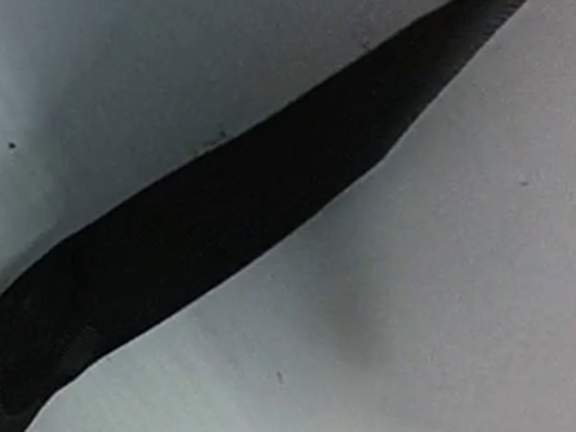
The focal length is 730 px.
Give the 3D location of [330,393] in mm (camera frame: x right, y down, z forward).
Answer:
(7, 29, 118)

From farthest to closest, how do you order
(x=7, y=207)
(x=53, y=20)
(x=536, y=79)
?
(x=7, y=207)
(x=53, y=20)
(x=536, y=79)

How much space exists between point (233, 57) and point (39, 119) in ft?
0.127

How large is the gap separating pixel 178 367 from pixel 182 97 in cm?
5.1

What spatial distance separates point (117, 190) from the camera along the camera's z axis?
117 mm

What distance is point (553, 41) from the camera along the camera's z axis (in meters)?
0.084

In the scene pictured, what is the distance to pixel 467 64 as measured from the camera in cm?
8.9

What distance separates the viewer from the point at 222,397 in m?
0.127

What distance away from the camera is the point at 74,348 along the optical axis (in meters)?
0.130

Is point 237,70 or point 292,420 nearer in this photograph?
point 237,70

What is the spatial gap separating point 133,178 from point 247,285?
25 mm

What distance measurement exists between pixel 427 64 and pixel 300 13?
0.018 meters

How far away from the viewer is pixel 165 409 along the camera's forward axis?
135 millimetres

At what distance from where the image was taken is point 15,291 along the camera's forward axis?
126 millimetres

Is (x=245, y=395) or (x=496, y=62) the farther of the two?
(x=245, y=395)

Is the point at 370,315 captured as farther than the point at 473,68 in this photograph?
Yes

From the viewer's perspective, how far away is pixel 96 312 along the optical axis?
0.124 meters

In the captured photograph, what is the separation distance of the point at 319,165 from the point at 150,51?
30 mm

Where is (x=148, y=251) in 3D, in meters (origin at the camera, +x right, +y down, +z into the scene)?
(-0.022, 0.006, 0.116)

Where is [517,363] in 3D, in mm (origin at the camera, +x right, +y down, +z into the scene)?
(34, 22, 104)

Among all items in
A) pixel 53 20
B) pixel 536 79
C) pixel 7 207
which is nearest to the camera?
pixel 536 79

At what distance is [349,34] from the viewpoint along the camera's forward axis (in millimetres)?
92

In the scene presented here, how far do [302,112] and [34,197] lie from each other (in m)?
0.055
